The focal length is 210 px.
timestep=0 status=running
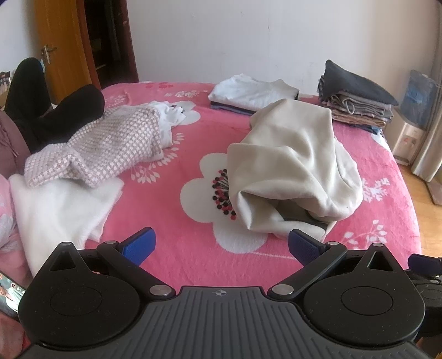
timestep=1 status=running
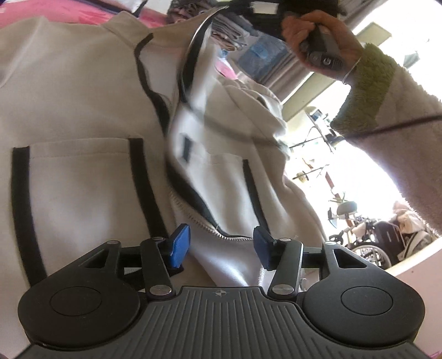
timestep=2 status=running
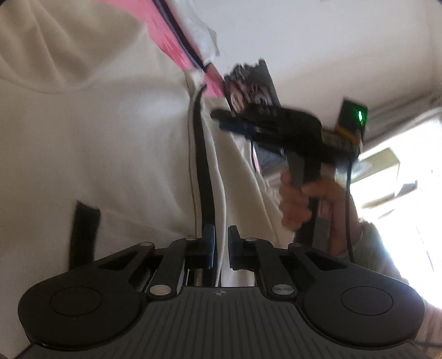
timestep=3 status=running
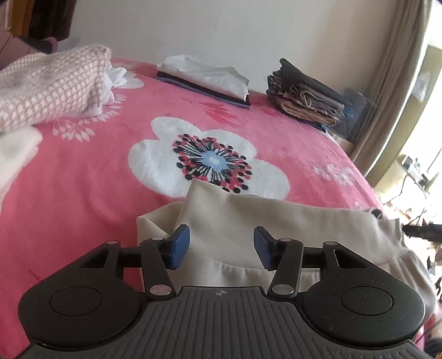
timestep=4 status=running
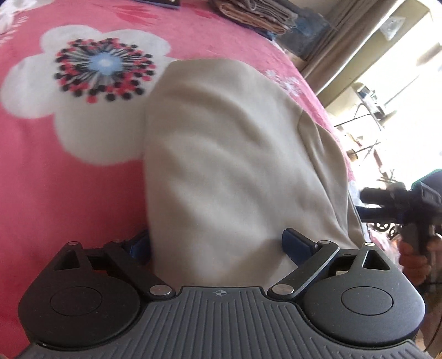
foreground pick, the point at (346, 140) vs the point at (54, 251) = point at (54, 251)
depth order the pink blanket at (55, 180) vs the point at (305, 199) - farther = point at (305, 199)
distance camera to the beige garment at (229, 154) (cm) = 14.2
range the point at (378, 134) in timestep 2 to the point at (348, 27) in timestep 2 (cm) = 92.0
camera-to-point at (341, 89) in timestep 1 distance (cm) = 150.6
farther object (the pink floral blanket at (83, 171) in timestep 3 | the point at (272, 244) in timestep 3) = pink floral blanket at (83, 171) in timestep 3
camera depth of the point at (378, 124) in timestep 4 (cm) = 130.6
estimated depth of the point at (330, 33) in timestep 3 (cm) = 112.8
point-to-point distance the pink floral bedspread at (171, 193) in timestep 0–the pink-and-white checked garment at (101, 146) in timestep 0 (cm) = 20.8
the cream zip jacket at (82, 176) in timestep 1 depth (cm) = 12.4
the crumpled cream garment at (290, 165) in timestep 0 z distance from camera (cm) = 29.4
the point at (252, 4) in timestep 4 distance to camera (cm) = 40.4
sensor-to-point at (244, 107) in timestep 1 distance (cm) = 29.0
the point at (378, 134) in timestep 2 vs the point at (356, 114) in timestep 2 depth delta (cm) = 116.0
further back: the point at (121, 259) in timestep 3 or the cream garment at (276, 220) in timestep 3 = cream garment at (276, 220) in timestep 3
